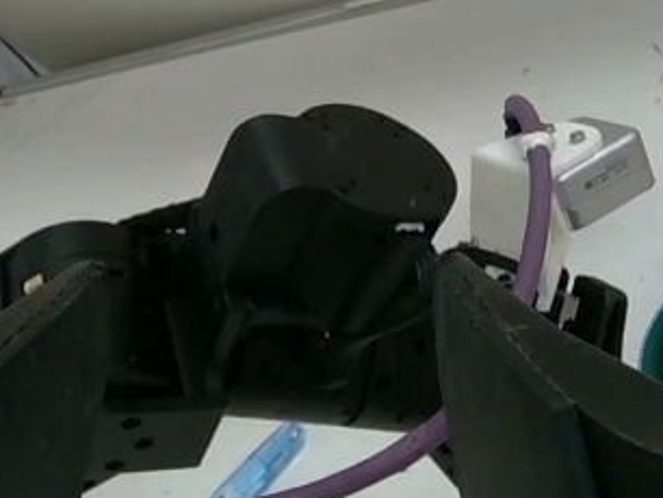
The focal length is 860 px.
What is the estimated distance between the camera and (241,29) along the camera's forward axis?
37.14 inches

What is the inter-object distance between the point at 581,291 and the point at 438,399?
2.64 inches

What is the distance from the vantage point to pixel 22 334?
0.106 meters

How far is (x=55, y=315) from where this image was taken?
116mm

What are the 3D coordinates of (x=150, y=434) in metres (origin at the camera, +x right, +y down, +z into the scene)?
(-0.056, 0.057, 0.269)

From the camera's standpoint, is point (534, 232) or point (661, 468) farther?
point (534, 232)

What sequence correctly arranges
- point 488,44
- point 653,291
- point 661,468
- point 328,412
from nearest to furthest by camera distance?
point 661,468 → point 328,412 → point 653,291 → point 488,44

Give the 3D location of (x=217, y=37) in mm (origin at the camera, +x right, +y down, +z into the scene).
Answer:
(-130, -241, 954)

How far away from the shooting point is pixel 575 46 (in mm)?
717

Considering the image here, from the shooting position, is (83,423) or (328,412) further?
(328,412)

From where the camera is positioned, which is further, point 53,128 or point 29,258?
point 53,128

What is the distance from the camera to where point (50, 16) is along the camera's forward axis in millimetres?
1049

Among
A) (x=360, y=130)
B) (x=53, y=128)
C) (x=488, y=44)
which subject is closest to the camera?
(x=360, y=130)

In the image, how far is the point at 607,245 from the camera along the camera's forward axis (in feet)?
2.009

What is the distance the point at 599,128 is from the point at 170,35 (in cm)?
79.5

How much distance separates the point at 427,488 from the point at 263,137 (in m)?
0.388

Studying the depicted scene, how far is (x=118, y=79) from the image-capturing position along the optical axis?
0.990m

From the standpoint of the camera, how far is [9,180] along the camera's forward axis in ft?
3.209

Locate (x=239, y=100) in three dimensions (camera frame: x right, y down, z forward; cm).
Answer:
(-9.5, -15.4, 87.3)

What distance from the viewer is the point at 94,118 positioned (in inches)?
38.27

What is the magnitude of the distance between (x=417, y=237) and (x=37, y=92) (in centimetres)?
90.9

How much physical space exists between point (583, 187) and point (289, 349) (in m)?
0.120

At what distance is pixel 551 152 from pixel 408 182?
0.076 m
